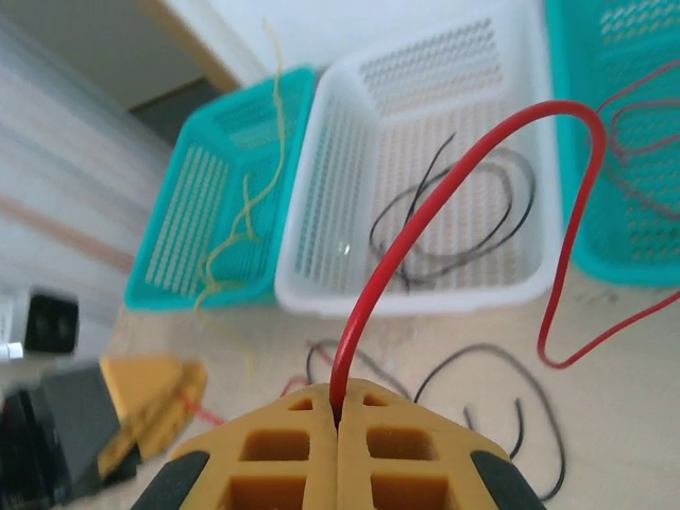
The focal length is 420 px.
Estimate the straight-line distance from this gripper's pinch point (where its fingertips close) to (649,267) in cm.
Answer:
26.6

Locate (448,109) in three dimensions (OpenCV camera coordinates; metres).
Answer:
(0.145, -0.186, 0.544)

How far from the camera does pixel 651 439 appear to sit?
12.25 inches

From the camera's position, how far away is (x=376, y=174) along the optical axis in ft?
1.838

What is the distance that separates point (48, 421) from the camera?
21.1 centimetres

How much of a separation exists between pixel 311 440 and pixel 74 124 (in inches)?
35.16

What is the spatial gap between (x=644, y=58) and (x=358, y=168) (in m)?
0.333

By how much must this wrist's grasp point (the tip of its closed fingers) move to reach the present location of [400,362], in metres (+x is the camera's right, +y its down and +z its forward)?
(0.065, 0.082, 0.344)

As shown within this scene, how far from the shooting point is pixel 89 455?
202mm

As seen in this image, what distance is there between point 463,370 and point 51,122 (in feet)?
2.588

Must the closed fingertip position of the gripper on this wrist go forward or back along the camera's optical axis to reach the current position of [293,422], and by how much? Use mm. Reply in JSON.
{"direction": "back", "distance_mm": 20}

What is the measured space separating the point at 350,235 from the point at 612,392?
30.7 cm

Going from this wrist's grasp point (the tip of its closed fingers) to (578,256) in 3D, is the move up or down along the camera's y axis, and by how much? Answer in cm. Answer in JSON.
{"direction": "up", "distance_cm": 3.1}

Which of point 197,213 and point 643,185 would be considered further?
point 197,213

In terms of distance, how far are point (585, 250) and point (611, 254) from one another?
103 millimetres

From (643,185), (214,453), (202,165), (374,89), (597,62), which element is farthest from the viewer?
(202,165)

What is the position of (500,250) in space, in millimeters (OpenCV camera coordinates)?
(168, -2, 428)

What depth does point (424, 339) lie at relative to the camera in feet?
1.427

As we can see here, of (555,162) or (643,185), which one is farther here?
(643,185)

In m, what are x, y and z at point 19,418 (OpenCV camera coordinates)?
(-0.163, 0.085, 0.213)

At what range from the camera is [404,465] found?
61 mm

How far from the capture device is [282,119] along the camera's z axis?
64.2 centimetres

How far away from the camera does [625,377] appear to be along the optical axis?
335 millimetres

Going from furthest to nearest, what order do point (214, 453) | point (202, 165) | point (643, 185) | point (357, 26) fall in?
point (202, 165) → point (357, 26) → point (643, 185) → point (214, 453)

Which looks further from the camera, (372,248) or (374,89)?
(374,89)

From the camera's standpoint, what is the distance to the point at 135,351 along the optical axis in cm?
67.0

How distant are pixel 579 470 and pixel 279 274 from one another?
30.8 cm
